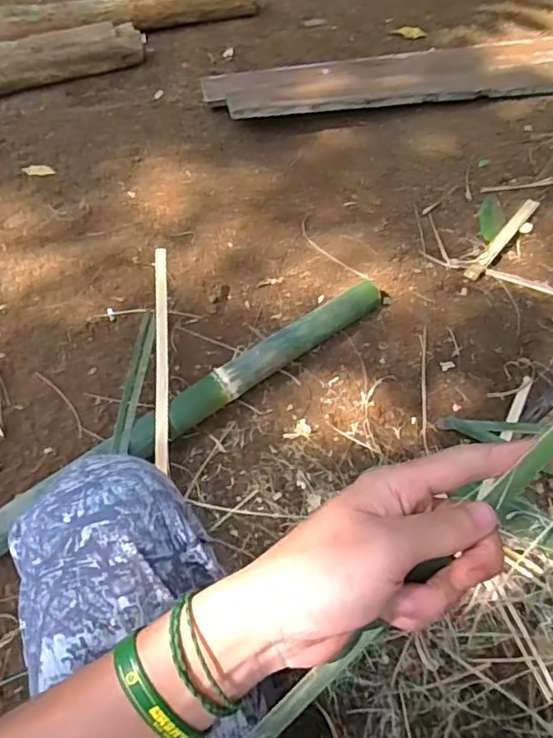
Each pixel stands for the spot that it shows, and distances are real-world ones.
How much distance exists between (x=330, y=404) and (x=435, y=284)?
0.339 metres

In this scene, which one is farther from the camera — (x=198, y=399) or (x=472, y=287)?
(x=472, y=287)

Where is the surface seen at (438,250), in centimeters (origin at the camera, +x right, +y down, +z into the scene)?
(32.7, -23.8, 115.8)

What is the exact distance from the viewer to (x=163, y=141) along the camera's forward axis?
55.55 inches

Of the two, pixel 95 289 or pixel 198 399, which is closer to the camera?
pixel 198 399

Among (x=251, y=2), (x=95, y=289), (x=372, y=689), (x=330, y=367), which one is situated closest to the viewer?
(x=372, y=689)

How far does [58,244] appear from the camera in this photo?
3.968 ft

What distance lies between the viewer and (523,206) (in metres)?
1.189

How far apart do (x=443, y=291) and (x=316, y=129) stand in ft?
1.973

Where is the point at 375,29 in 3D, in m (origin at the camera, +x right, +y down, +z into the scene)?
(0.303, -1.033, 1.766)

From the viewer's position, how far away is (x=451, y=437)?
36.80 inches

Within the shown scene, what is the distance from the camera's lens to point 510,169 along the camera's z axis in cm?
127.6

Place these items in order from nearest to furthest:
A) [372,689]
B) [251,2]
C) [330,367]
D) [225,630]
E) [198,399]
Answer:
[225,630] → [372,689] → [198,399] → [330,367] → [251,2]

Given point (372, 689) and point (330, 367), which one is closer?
point (372, 689)

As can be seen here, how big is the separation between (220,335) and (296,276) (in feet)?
0.688

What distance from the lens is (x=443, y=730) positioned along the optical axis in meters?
0.702

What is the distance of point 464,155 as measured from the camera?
52.95 inches

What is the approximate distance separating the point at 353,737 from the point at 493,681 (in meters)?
0.184

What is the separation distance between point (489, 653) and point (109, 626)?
1.877 ft

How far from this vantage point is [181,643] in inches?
10.25

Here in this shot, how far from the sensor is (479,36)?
5.754ft

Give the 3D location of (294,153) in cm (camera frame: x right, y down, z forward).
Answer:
(4.4, -51.6, 139.3)

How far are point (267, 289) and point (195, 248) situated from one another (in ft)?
0.627
